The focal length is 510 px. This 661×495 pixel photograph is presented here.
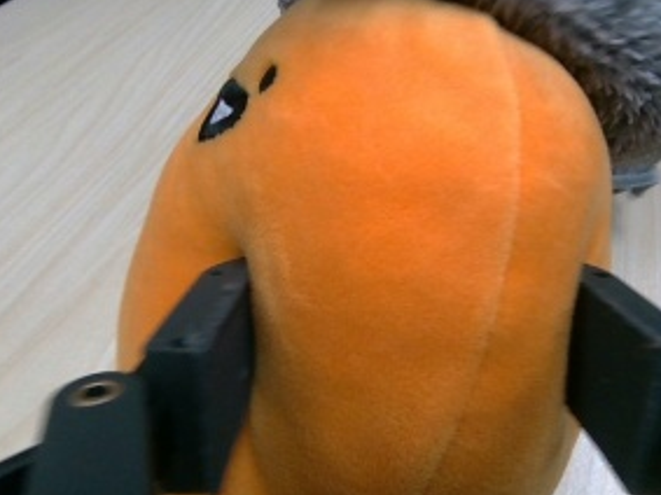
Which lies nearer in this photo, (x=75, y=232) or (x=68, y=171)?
(x=75, y=232)

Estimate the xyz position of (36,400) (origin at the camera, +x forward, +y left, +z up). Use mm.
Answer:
(195, 111, -58)

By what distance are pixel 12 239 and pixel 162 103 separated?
12.6 centimetres

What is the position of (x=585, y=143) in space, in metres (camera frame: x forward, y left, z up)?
(0.076, -0.039, 0.016)

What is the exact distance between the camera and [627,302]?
7.4 cm

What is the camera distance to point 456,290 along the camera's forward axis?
0.071 meters

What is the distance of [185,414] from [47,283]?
0.669 feet

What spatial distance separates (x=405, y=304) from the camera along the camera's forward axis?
7.2 centimetres

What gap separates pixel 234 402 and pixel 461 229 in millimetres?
42

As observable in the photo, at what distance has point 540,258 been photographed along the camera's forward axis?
73mm

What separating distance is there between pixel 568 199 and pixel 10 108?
0.395 m

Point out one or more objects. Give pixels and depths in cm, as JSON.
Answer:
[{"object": "orange plush toy", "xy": [388, 248], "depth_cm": 7.2}]

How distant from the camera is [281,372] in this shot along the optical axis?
0.262 feet

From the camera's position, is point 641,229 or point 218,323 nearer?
point 218,323

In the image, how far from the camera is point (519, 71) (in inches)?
3.00

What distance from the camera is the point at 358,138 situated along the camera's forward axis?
75 mm

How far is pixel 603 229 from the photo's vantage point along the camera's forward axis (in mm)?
87

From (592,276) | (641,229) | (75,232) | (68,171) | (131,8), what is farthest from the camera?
(131,8)
